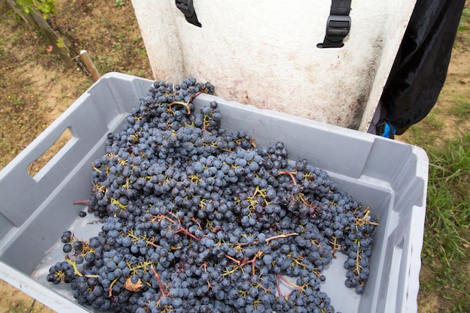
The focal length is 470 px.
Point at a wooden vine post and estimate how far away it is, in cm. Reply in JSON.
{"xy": [89, 65], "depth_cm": 136.4}
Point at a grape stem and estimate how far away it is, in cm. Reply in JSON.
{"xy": [180, 227], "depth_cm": 77.6}
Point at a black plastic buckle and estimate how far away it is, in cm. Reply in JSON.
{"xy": [335, 31], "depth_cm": 72.3}
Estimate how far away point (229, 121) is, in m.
0.901
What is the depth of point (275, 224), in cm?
81.7
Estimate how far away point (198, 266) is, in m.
0.767
